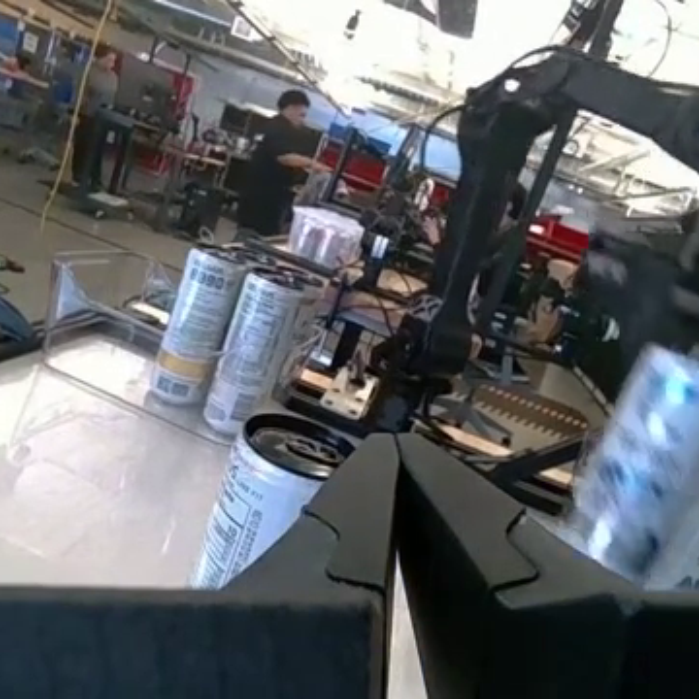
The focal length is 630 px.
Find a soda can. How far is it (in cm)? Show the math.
Pixel: (208, 294)
Endpoints: (174, 402), (221, 250)
Size in the image = √((221 - 174)² + (402 - 250)²) = 159 px
Physical size ≈ 15.7 cm
Distance from the camera = focal length · physical size / size in the image = 630 · 15.7 / 159 = 62.2 cm
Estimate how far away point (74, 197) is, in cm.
475.6
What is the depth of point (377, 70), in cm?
437.7
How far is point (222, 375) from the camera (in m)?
0.601
